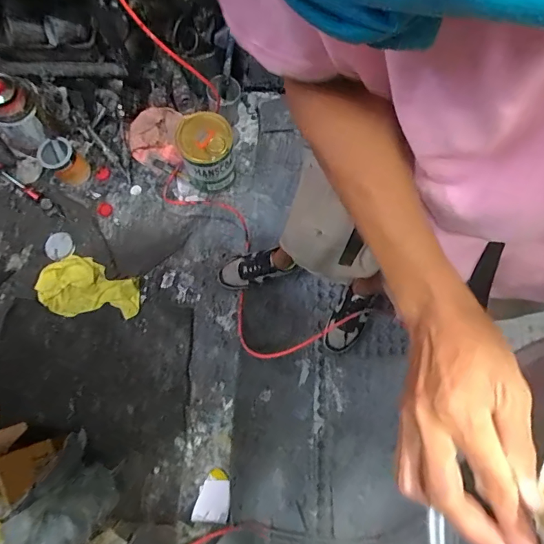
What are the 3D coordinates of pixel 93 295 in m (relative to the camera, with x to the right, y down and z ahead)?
(-0.561, 0.075, 1.317)

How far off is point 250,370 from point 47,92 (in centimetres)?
108.2

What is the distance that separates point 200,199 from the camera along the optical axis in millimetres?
1371

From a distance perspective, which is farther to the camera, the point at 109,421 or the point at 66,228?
the point at 66,228

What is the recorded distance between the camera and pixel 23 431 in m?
1.11

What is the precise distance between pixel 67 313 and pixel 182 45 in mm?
895

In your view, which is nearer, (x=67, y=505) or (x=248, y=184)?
(x=67, y=505)

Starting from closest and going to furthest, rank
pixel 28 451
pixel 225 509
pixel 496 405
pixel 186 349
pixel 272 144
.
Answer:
1. pixel 496 405
2. pixel 28 451
3. pixel 225 509
4. pixel 186 349
5. pixel 272 144

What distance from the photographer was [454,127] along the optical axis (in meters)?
0.28

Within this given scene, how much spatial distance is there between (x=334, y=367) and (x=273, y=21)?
42.09 inches

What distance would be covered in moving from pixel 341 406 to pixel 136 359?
0.63 m

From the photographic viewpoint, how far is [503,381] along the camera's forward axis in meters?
0.28

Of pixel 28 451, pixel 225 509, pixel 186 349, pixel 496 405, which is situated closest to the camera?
pixel 496 405

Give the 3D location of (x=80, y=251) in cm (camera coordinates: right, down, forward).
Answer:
(-61.7, -6.6, 135.4)

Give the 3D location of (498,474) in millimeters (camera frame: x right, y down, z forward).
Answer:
(133, 119, 247)

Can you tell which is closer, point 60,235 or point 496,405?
point 496,405

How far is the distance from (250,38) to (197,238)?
3.528 feet

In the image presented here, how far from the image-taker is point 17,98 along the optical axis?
1230 mm

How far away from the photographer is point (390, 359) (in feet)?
4.04

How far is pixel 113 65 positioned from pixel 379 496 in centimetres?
152.4

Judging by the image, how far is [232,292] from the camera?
50.81 inches

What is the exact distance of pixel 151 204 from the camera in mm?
1379

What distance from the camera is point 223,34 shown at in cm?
123.4
